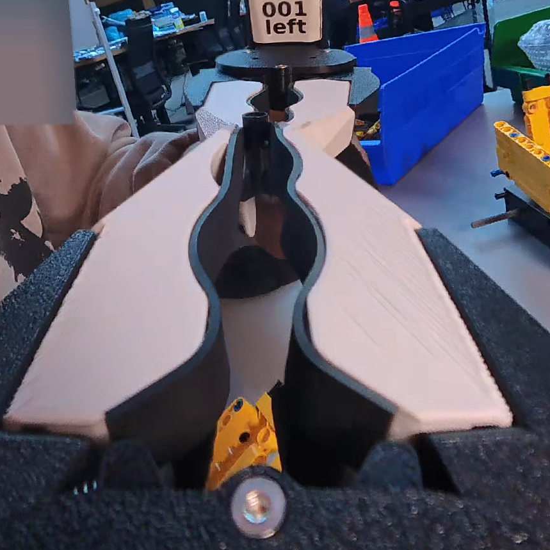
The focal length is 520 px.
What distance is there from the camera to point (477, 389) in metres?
0.072

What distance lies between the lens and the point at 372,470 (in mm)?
64

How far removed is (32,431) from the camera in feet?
0.221

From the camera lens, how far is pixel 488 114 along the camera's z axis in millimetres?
609

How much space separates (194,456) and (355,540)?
0.200 meters

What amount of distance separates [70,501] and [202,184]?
0.062 meters

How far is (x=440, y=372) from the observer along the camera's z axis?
0.074 meters

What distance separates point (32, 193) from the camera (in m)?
0.381

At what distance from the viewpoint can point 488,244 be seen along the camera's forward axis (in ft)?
1.237

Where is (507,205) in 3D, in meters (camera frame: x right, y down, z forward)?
(0.179, -0.058, 0.395)

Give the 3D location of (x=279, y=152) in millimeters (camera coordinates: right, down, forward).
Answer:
(1, -31, 120)

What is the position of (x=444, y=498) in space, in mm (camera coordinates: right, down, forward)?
(17, 21, 58)

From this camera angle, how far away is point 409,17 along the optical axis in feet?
7.816

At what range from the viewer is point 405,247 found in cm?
9.1

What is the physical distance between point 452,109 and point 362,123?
0.110 m
